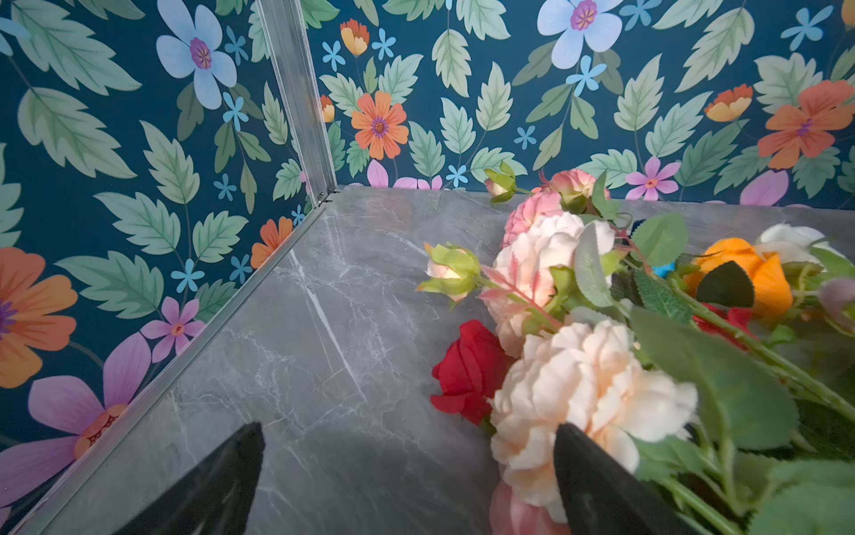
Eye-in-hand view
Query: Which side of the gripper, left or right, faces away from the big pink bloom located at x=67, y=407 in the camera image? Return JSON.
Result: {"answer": "right"}
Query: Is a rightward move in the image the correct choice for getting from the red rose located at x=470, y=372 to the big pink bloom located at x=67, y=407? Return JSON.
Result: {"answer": "no"}
